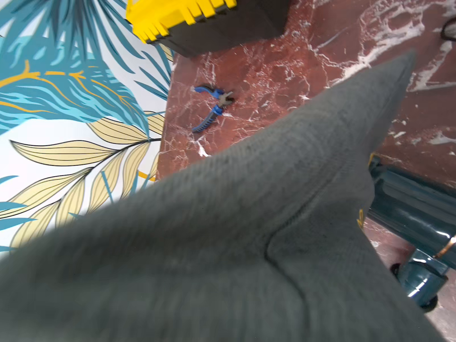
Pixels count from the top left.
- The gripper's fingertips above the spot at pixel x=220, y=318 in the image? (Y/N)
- Y.
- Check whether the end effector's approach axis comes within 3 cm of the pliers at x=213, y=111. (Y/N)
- N
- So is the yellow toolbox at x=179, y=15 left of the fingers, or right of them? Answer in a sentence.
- Horizontally, the yellow toolbox at x=179, y=15 is offset from the gripper to the left.
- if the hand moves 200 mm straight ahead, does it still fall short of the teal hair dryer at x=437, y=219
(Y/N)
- N
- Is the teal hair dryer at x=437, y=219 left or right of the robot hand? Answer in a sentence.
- Measured against the claw, the teal hair dryer at x=437, y=219 lies right.
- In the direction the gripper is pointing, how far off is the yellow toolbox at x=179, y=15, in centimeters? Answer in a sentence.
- Along the gripper's pointing direction, the yellow toolbox at x=179, y=15 lies ahead of the fingertips by 37.4 cm.
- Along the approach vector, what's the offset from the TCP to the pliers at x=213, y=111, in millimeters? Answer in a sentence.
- Moving straight along its axis, the tool tip reaches the level of the pliers at x=213, y=111 after 403 mm.
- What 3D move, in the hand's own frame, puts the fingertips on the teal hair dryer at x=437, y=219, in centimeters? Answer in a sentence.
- In the end effector's own frame, reaching the teal hair dryer at x=437, y=219 takes a move of 18.8 cm right, 3.0 cm down and 7.7 cm forward.
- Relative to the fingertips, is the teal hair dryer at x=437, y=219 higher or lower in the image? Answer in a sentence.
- The teal hair dryer at x=437, y=219 is higher in the image.
